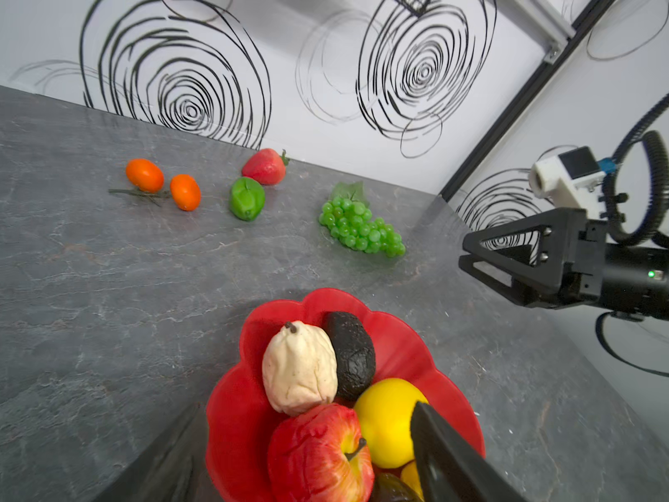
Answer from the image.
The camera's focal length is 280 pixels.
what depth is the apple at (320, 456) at approximately 17.8 centimeters
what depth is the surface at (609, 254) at approximately 26.5 centimeters
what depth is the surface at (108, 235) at approximately 28.6 centimeters
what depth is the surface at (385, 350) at approximately 32.8 centimeters
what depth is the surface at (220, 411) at approximately 18.9 centimeters
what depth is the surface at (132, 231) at approximately 30.3 centimeters
